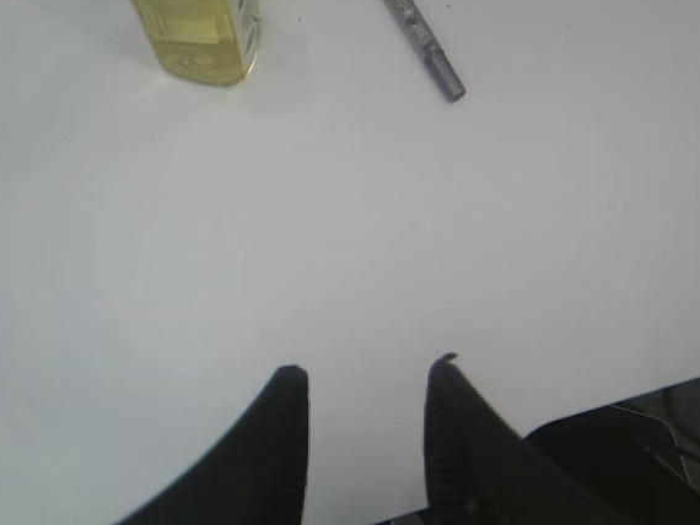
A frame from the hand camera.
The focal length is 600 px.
Q: What's the distance between the spot at pixel (87, 209) and the spot at pixel (38, 239) (cm)? Digits only.
A: 3.2
Q: What is the distance between the camera and the spot at pixel (257, 296) (cm)? Digits only.
A: 35.7
Q: For this image, determine the depth of the spot at pixel (597, 384). Give it in cm. Digits only.
A: 36.2
